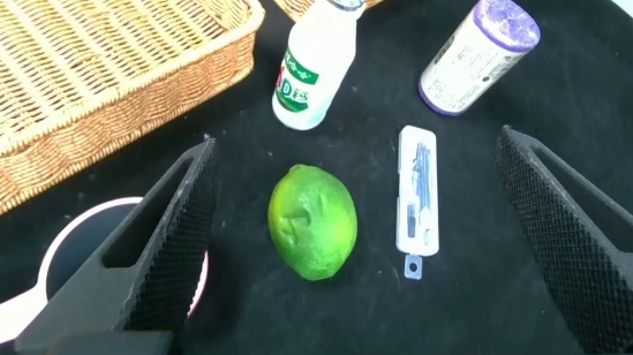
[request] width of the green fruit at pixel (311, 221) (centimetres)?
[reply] 7.2 cm
